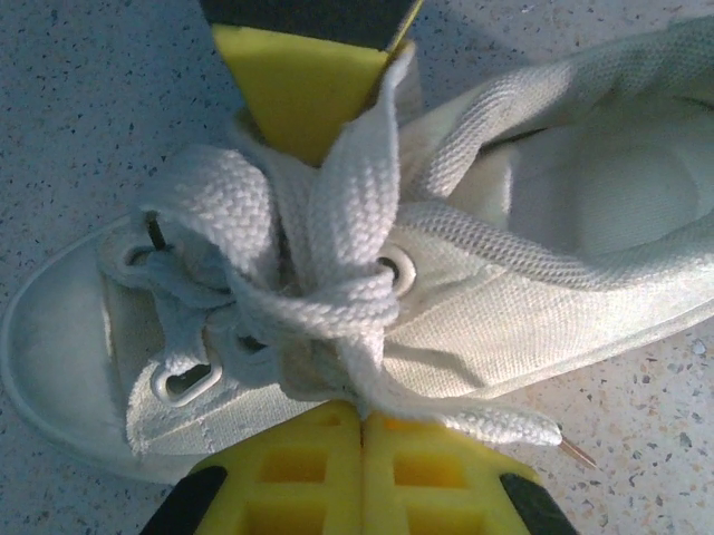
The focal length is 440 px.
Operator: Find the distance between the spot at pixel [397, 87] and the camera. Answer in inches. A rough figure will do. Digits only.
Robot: 3
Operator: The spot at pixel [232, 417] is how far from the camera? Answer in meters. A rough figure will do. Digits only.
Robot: 0.12
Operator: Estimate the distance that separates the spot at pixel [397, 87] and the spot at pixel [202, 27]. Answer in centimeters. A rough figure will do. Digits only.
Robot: 17
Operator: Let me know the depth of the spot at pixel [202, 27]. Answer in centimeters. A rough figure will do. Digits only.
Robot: 21
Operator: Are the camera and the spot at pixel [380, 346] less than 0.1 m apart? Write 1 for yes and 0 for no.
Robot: 1
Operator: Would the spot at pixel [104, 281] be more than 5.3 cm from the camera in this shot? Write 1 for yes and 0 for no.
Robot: 1
